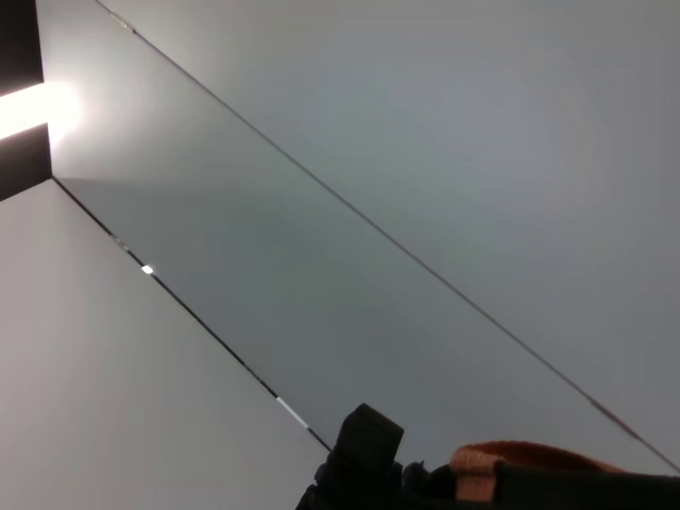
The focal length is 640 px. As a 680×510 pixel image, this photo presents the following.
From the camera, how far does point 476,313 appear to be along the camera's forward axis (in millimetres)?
649

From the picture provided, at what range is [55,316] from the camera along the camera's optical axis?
0.990 metres

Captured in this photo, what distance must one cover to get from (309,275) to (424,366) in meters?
0.180

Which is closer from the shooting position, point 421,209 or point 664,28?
point 664,28

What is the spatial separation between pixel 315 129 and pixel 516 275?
10.01 inches

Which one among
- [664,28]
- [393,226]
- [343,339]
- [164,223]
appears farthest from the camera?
[164,223]

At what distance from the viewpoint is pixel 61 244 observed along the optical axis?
1.080 meters

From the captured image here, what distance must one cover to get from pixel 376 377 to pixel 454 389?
117 mm

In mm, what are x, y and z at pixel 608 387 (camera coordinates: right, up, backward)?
(237, -119, -589)

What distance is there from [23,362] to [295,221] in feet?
1.564

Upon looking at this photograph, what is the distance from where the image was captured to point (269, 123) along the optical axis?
713 millimetres

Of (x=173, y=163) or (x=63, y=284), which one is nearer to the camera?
(x=173, y=163)

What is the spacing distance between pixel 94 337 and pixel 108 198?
0.225 meters

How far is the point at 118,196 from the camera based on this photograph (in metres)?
1.017

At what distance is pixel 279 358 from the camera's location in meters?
0.934

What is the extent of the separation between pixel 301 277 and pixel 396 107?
295mm

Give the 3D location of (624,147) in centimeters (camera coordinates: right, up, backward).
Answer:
(20.3, 8.0, -47.6)

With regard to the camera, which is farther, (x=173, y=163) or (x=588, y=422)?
(x=173, y=163)

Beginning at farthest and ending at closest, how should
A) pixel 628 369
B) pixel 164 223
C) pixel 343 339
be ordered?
pixel 164 223 > pixel 343 339 > pixel 628 369

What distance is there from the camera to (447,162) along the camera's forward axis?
582mm

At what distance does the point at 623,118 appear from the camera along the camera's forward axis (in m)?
0.466

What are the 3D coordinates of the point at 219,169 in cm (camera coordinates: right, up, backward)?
(-16.1, 11.0, -81.4)

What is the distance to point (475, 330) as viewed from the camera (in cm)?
66.1
